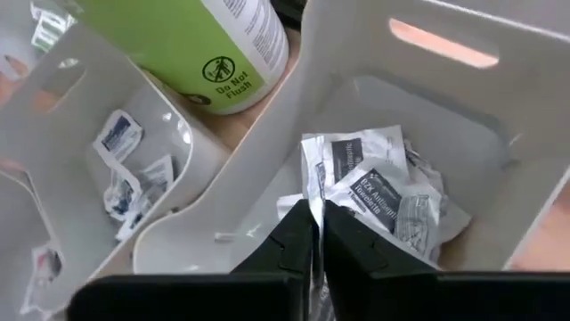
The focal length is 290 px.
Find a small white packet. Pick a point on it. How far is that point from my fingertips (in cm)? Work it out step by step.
Where the fingertips would meet: at (318, 210), depth: about 10.9 cm
Small white packet: at (118, 141), depth: about 29.0 cm
Ahead = object depth - fingertip depth = 29.0 - 10.9 = 18.1 cm
Right of the fingertips: about -18.5 cm
Down from the fingertips: about -3.8 cm
Straight-line distance = sqrt(ahead^2 + right^2 + down^2) = sqrt(18.1^2 + (-18.5)^2 + (-3.8)^2) = 26.2 cm
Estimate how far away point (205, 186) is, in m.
0.174
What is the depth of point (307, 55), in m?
0.178
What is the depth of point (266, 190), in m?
0.220
